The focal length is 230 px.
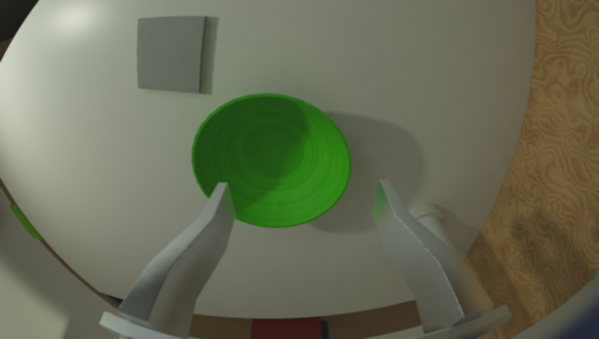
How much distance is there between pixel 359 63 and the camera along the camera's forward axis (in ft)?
0.73

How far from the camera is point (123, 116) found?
9.81 inches

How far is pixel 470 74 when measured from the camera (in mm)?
219

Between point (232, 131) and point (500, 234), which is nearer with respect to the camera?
point (232, 131)

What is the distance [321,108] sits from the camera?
254 millimetres

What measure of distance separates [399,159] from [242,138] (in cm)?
20.9

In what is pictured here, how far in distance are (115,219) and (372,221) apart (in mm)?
520

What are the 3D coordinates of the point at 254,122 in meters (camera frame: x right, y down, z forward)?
(-0.052, -0.054, 0.258)

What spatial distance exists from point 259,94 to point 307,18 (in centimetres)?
9.6

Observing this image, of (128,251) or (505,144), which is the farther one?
(128,251)

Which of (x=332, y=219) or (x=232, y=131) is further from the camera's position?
(x=332, y=219)

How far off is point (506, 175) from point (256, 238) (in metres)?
0.49

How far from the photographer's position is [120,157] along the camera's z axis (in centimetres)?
28.7

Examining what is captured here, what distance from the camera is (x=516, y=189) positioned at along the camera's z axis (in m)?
0.29

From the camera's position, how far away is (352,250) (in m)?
0.41

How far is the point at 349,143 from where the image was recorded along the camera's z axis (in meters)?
0.28

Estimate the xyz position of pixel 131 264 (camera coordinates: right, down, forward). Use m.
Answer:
(-0.478, 0.270, 0.488)
